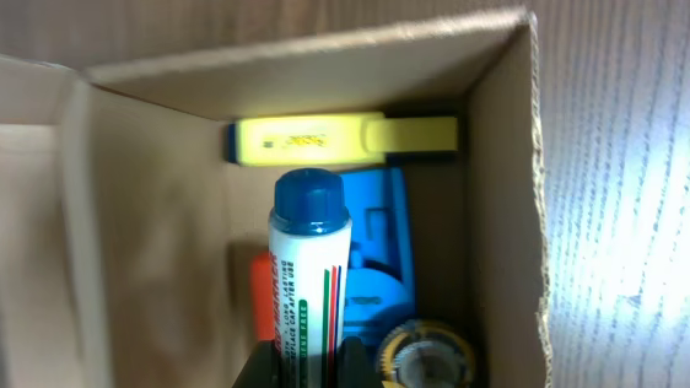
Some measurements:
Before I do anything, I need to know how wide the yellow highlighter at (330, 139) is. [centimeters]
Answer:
I'd put it at 2.4 centimeters.
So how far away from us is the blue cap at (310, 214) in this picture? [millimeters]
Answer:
Estimated at 70 millimeters.
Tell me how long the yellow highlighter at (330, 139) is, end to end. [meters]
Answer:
It measures roughly 0.116 meters.
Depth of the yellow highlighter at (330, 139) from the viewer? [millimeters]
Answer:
Approximately 198 millimeters.
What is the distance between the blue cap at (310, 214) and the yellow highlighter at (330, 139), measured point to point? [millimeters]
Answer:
135 millimeters or so.
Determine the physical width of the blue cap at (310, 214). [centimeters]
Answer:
1.2 centimeters
